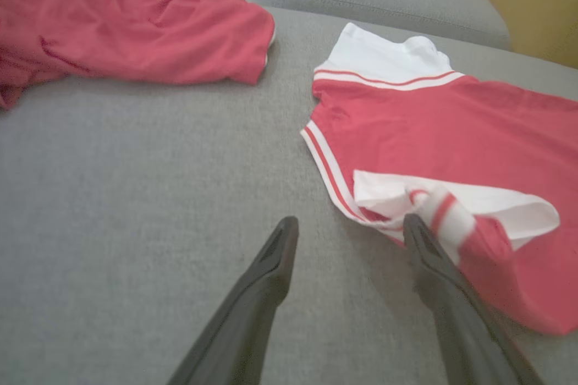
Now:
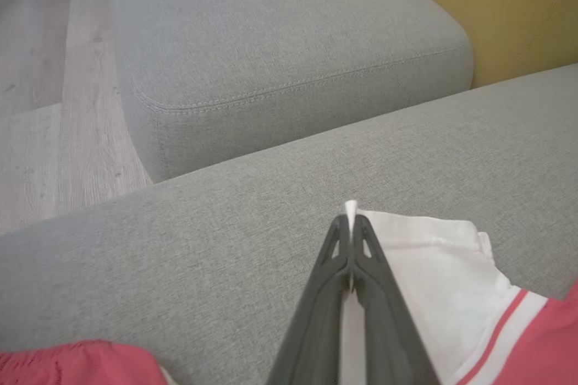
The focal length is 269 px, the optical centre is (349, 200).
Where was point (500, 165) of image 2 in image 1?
[481, 58]
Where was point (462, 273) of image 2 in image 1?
[429, 58]
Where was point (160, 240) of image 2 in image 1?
[278, 8]
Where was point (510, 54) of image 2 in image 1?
[538, 56]
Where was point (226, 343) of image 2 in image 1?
[299, 38]
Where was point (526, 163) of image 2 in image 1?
[499, 63]
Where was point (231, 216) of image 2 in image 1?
[316, 14]
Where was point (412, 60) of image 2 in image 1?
[457, 26]
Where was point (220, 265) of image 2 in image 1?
[305, 22]
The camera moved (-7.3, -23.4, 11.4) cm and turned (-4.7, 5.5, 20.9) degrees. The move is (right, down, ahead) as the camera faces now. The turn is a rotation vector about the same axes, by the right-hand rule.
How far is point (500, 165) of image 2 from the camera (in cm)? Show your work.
Match in image 1: (481, 58)
Lens distortion: small
With the camera's turn undone = (481, 58) rotated by (4.7, -5.5, -20.9) degrees = (394, -1)
Disparity in y = -1 - 165 = -166 px
Pixels from centre = -1 - 200 = -201 px
Depth = (focal length · move down - pixels from centre · move ahead) / disparity = (269 · (-23.4) - (-201) · 11.4) / (-166) = (-6294.6 - (-2291.4)) / (-166) = -4003.2 / (-166) = 24.1 cm
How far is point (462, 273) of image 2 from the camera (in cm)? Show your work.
Match in image 1: (429, 58)
Lens distortion: small
With the camera's turn undone = (429, 58) rotated by (4.7, -5.5, -20.9) degrees = (344, 16)
Disparity in y = 16 - 273 = -257 px
Pixels from centre = 16 - 200 = -184 px
Depth = (focal length · move down - pixels from centre · move ahead) / disparity = (269 · (-23.4) - (-184) · 11.4) / (-257) = (-6294.6 - (-2097.6)) / (-257) = -4197 / (-257) = 16.3 cm
